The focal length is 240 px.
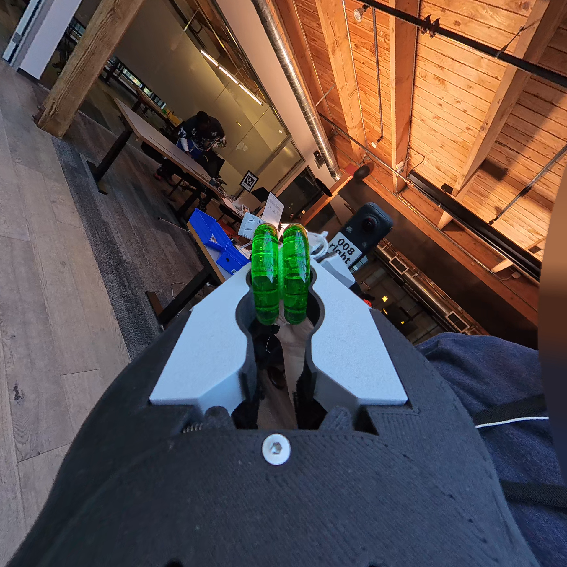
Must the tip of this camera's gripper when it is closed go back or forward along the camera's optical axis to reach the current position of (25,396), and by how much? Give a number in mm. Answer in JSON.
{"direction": "forward", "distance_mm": 795}

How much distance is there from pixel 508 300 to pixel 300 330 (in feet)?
19.01

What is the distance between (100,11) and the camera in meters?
2.06

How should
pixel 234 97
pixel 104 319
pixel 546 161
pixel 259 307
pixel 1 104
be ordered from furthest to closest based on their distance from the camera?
pixel 234 97, pixel 546 161, pixel 1 104, pixel 104 319, pixel 259 307

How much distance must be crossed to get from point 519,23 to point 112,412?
328.0cm

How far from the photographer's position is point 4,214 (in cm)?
142.4

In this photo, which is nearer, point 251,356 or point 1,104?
point 251,356

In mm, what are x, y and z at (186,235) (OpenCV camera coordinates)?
(-1327, -658, 3263)

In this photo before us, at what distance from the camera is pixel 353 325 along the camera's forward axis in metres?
0.09

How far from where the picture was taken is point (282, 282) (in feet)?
0.38

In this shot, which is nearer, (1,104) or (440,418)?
(440,418)

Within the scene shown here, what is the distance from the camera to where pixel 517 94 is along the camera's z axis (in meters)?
2.13

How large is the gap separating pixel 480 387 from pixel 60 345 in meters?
1.60

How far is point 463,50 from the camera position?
7.569ft

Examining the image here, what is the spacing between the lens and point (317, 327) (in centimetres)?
8.7

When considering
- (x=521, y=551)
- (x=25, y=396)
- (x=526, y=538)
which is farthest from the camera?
(x=25, y=396)

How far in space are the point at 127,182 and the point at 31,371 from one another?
2715 millimetres

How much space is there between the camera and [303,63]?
15.086 ft

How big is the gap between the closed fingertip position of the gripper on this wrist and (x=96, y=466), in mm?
122

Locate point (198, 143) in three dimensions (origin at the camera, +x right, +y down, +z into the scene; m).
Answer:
(-1.284, -2.111, 3.599)

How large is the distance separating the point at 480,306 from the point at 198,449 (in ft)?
19.35

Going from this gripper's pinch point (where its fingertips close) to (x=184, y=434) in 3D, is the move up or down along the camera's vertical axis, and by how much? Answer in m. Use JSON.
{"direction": "down", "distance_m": 0.048}

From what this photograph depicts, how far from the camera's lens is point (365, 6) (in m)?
2.63

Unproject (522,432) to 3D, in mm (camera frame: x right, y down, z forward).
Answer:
(200, 125, 199)

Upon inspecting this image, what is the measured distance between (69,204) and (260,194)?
228.1cm

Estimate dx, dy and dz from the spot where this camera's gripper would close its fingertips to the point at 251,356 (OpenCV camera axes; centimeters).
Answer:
(-1.0, 3.8, -7.6)

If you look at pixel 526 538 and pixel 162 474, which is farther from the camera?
pixel 526 538
